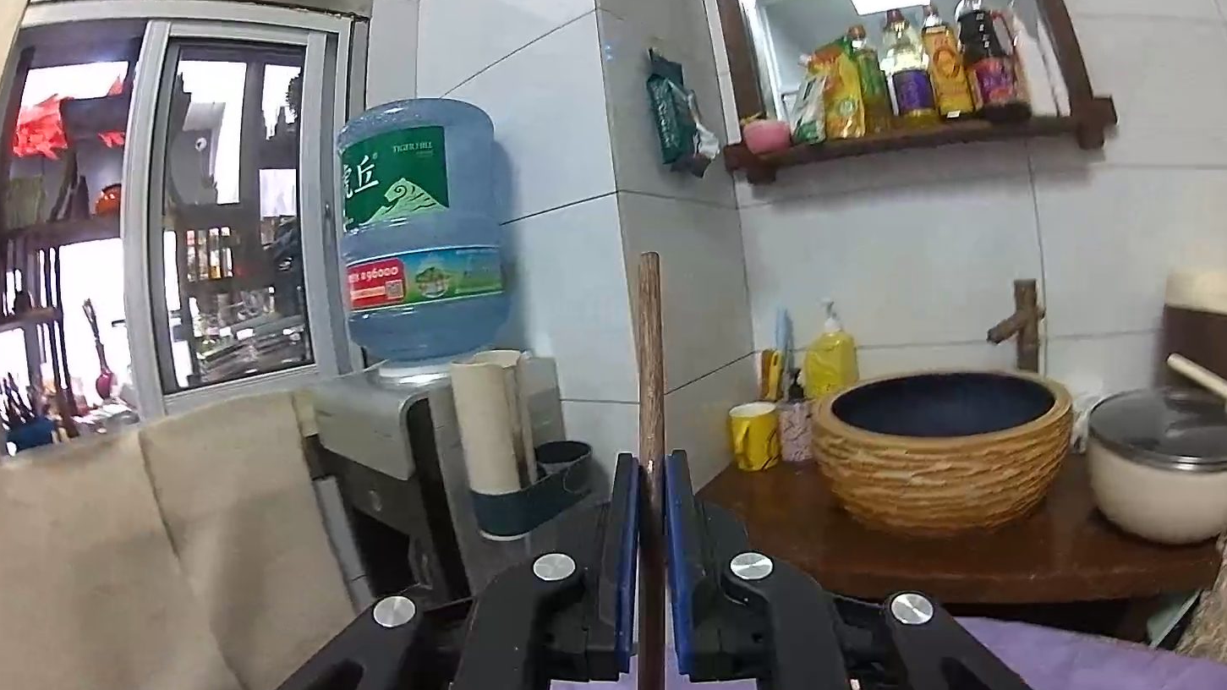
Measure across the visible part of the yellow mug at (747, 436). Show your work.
Actual size ≈ 9.2 cm
Opposite edges: (729, 437), (781, 435)
Apparent size = √((781 - 729)² + (437 - 435)²) = 52 px
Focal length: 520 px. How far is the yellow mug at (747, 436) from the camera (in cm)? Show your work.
Depth = focal length × actual size / apparent size = 520 × 9.2 / 52 = 92.0 cm
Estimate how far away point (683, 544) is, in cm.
8.9
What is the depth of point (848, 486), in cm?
59.0
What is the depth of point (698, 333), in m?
0.871
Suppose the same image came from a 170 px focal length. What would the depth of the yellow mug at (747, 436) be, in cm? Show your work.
Depth = focal length × actual size / apparent size = 170 × 9.2 / 52 = 30.1 cm
